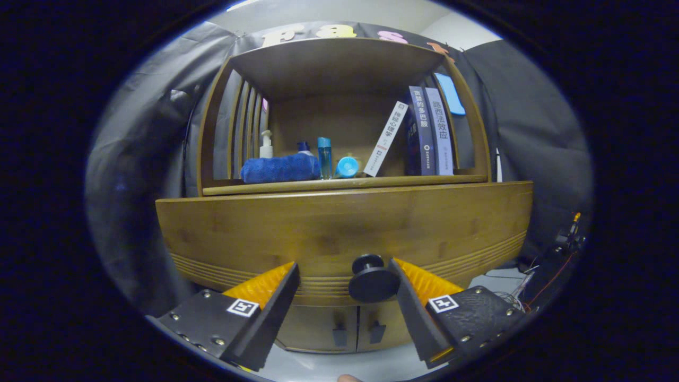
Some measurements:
The distance from the camera to the point at [242, 189] is 0.241 metres.
The drawer at [345, 228] appears at a camera distance of 0.147 metres.
The distance from the camera to the point at [440, 286] is 0.090 metres.
